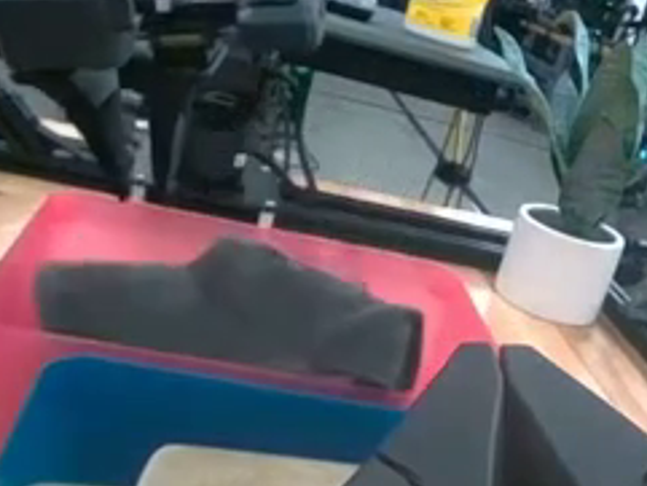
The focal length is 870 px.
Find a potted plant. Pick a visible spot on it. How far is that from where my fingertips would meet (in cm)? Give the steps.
Where the fingertips would meet: at (506, 381), depth ≈ 10.9 cm
Potted plant: at (567, 245), depth ≈ 71.3 cm
Forward = object depth - fingertip depth = 71.3 - 10.9 = 60.4 cm
Right of the fingertips ≈ 10.9 cm
Down from the fingertips ≈ -0.8 cm
Straight-line distance = √(forward² + right² + down²) = √(60.4² + 10.9² + (-0.8)²) = 61.4 cm
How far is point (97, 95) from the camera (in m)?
0.38
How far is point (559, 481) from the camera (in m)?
0.08
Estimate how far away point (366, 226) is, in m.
0.80
